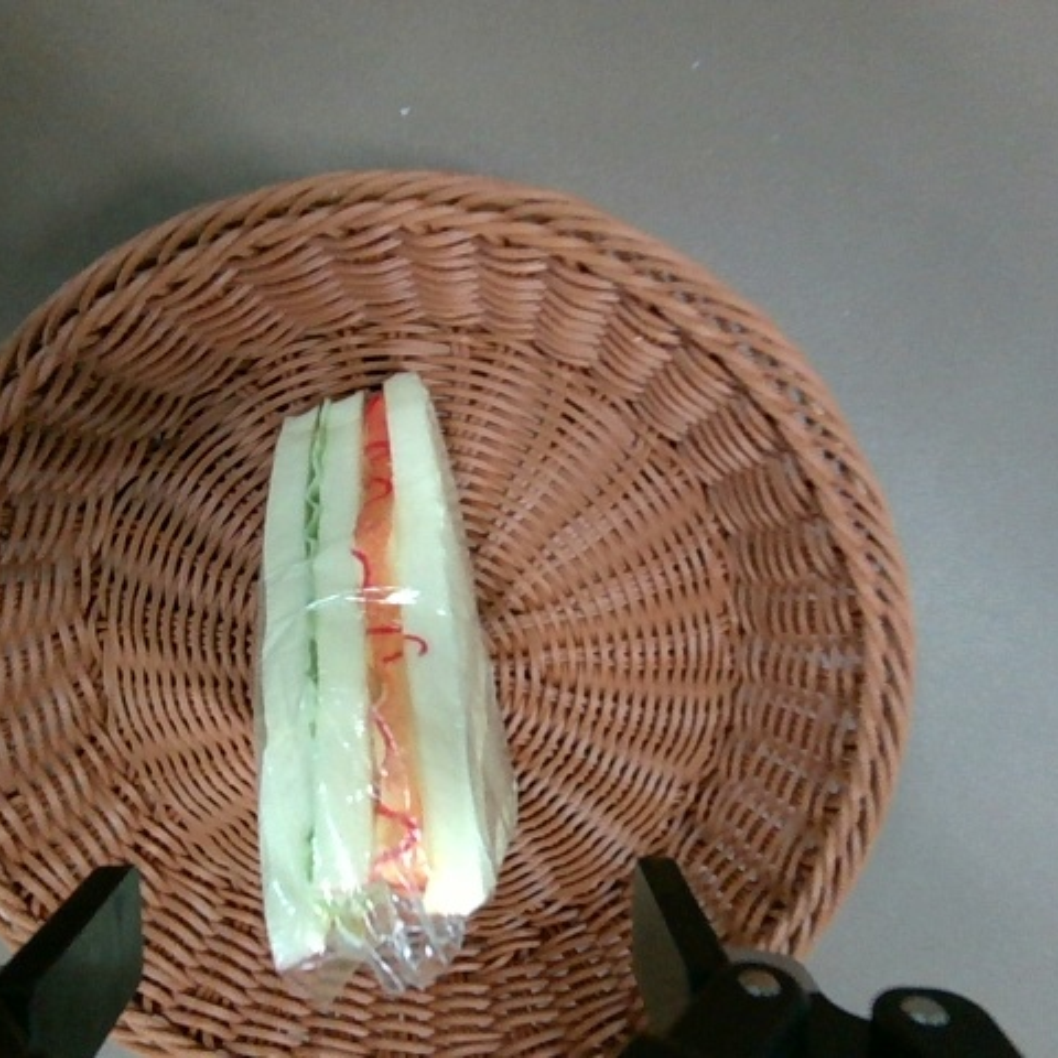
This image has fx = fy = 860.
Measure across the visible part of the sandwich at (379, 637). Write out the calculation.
True span ≈ 15.7 cm
Edge pixels: (368, 394), (396, 995)
Span in pixels = √((396 − 368)² + (995 − 394)²) = 602 px
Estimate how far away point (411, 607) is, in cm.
20.7
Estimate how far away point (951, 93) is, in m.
0.267
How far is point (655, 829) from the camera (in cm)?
29.9
